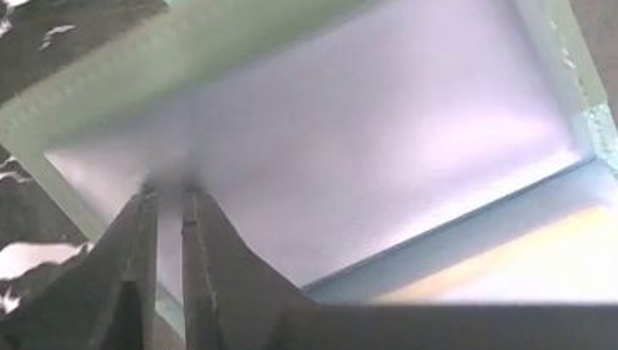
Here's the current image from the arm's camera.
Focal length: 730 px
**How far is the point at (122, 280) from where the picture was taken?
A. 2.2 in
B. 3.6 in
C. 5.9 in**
B

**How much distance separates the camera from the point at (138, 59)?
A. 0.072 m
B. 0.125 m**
B

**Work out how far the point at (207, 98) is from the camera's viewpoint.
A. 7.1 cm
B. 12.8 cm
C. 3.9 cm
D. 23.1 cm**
B

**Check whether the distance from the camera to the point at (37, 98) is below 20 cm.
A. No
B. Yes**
B

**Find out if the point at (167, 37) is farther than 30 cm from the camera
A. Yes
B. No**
B

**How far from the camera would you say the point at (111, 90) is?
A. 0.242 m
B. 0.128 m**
B

